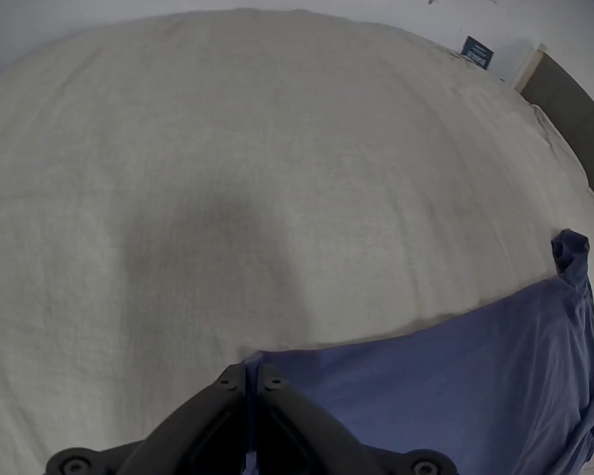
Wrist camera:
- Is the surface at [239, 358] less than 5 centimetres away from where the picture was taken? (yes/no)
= No.
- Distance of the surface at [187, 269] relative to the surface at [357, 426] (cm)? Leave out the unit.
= 13.0
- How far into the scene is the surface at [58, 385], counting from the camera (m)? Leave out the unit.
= 0.078
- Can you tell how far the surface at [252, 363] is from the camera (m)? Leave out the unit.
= 0.112
